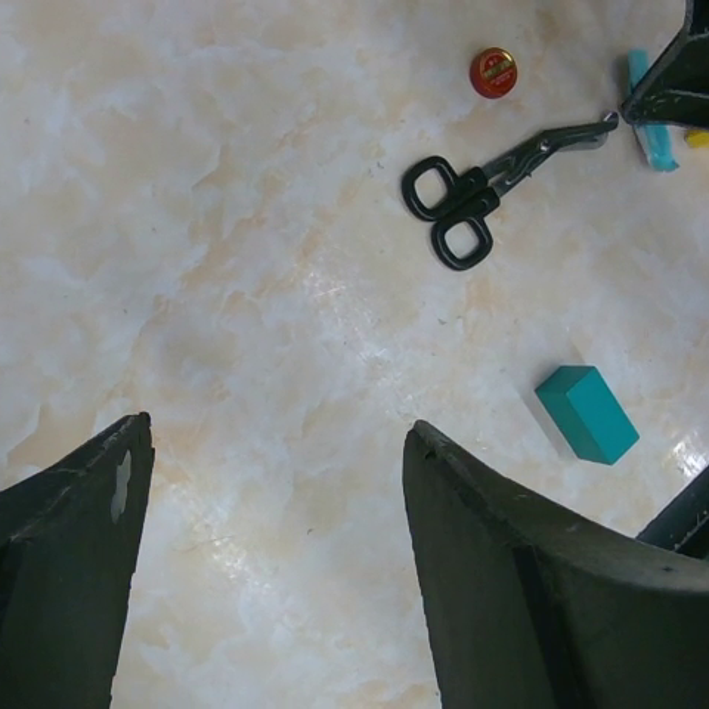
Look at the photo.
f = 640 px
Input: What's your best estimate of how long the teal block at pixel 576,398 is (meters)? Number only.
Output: 0.057
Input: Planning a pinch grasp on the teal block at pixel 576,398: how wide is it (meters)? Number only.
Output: 0.033
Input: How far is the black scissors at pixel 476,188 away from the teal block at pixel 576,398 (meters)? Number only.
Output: 0.124
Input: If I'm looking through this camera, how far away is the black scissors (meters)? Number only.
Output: 0.343
